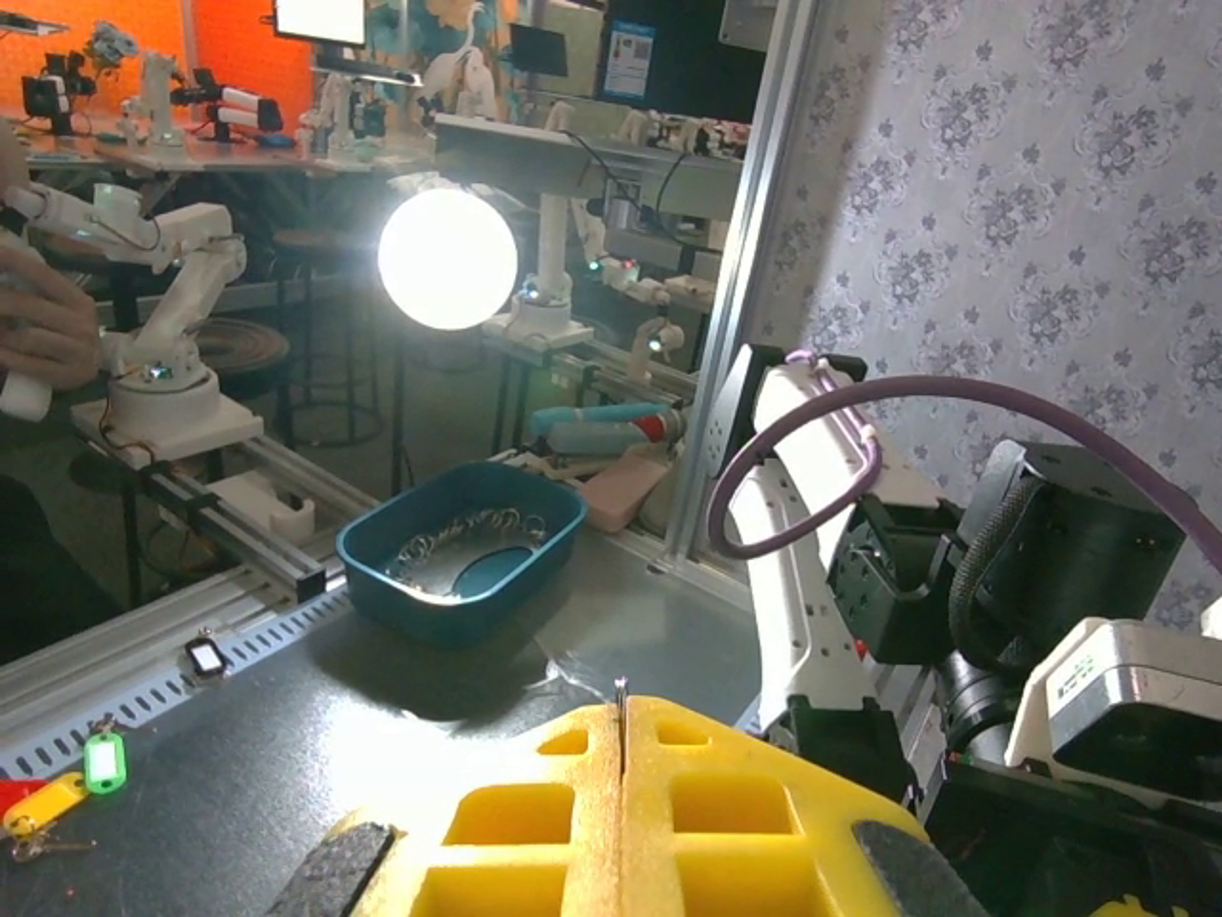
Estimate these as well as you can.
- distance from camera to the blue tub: 63 cm
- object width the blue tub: 25 cm
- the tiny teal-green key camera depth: 50 cm
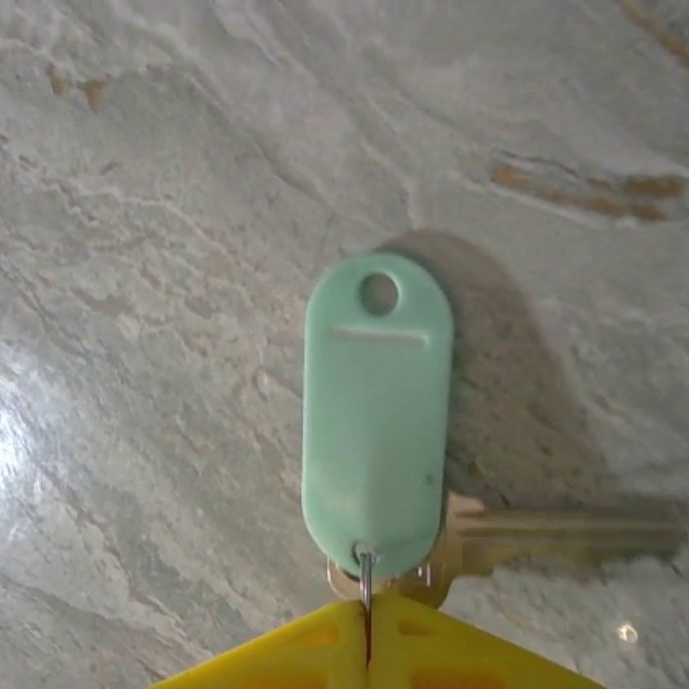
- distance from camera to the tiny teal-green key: 9 cm
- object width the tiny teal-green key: 2 cm
